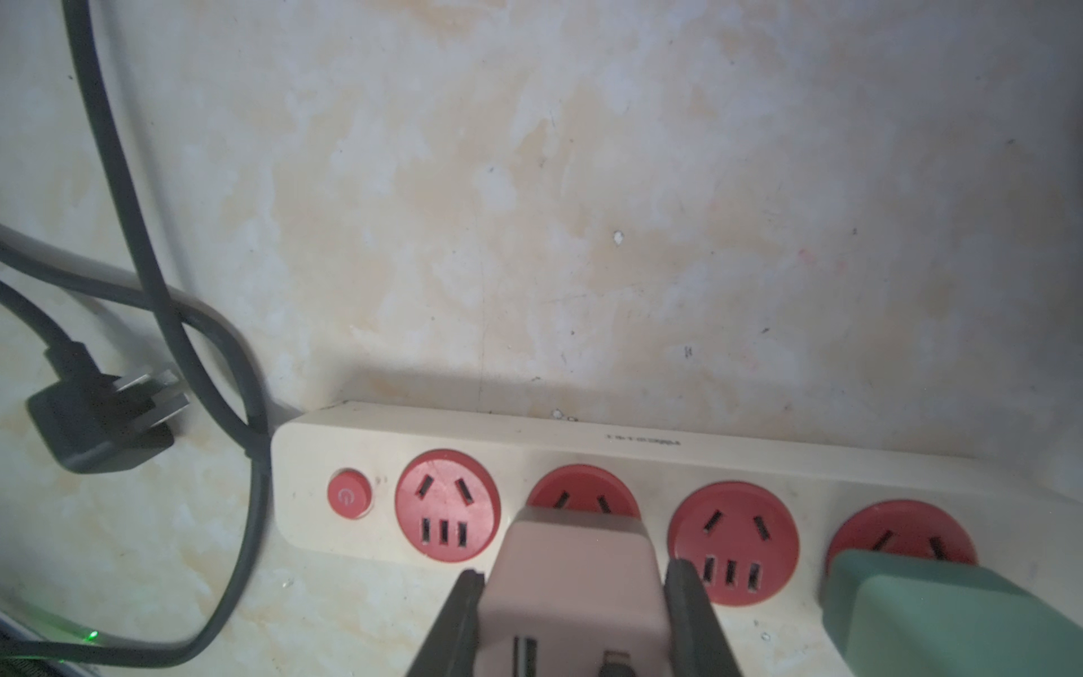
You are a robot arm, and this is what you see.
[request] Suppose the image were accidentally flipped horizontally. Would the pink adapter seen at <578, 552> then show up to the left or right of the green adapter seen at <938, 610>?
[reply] Right.
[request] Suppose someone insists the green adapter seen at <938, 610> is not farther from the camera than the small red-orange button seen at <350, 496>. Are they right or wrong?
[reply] Right.
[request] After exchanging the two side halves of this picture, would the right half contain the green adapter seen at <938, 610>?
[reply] No.
